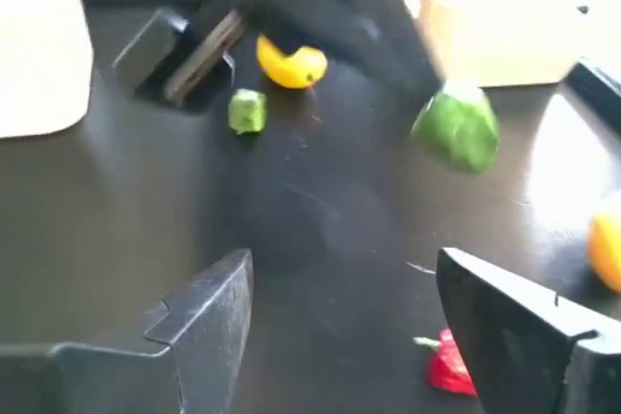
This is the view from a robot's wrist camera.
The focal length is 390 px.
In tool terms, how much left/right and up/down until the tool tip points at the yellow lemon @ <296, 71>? Left by 2.7cm, up by 4.0cm
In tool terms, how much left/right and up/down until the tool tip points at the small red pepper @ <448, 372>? Right by 5.3cm, down by 9.0cm
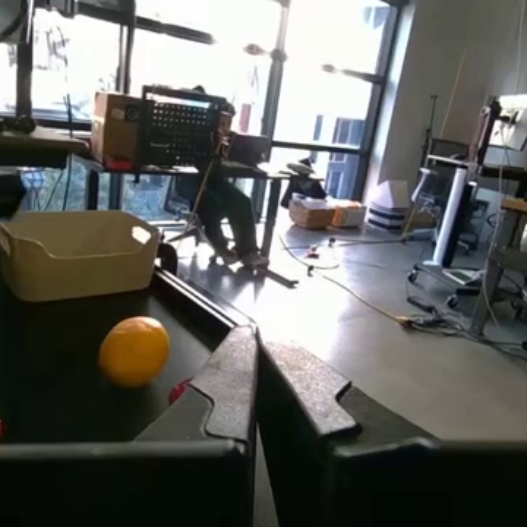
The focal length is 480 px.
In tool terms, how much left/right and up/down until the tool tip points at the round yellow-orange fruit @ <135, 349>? Left by 8.0cm, down by 15.1cm
